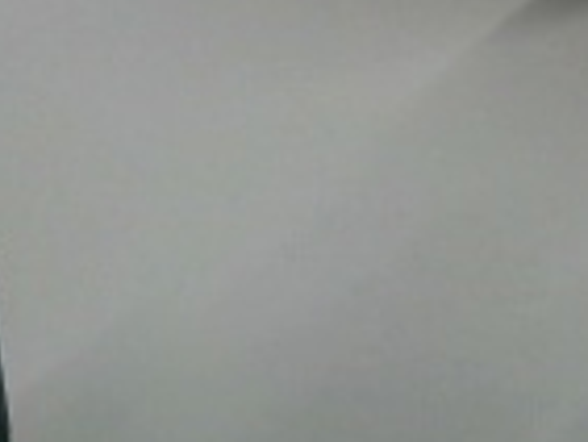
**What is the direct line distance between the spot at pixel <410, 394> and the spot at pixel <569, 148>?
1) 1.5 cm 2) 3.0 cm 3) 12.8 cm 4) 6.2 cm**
4

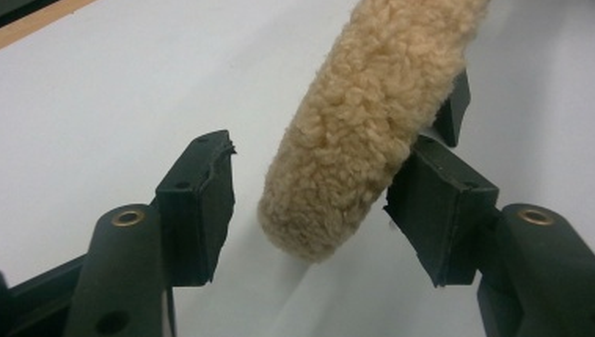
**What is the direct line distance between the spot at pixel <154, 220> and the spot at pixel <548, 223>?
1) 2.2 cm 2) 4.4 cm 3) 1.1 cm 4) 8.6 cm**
4

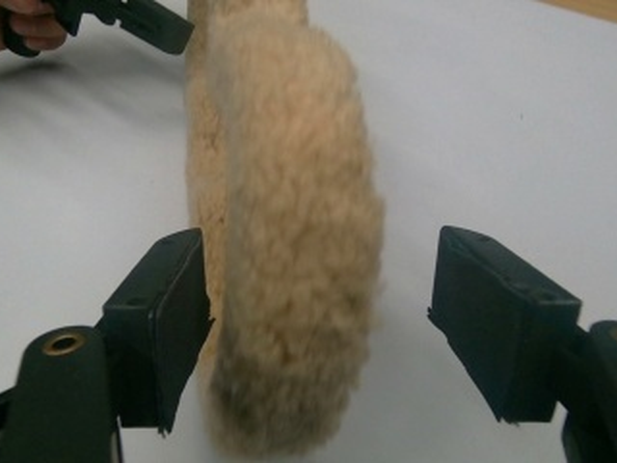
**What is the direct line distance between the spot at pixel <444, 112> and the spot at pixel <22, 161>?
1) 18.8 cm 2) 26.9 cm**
2

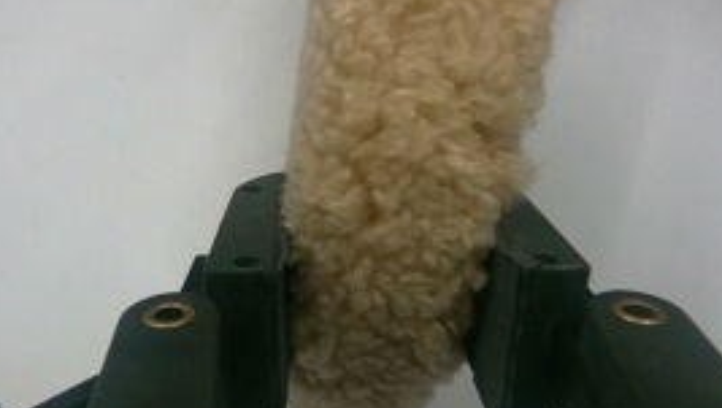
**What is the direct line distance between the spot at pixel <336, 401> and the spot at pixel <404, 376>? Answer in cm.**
1.3 cm

